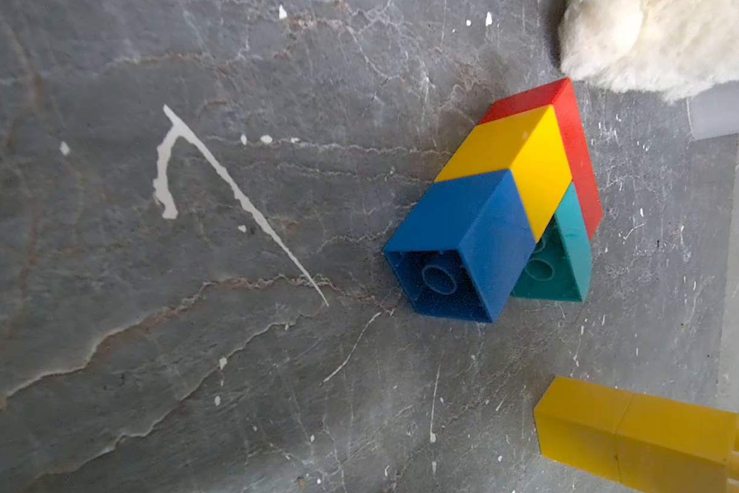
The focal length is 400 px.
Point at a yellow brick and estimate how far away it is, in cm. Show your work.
Position in the image: (516, 142)
Edges: (472, 130), (567, 188)
Apparent span = √((567 - 472)² + (188 - 130)²) = 111 px
Real span ≈ 4.3 cm
Distance = focal length × real span / apparent span = 400 × 4.3 / 111 = 15.5 cm
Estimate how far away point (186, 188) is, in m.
0.104
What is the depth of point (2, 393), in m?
0.084
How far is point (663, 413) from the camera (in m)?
0.190
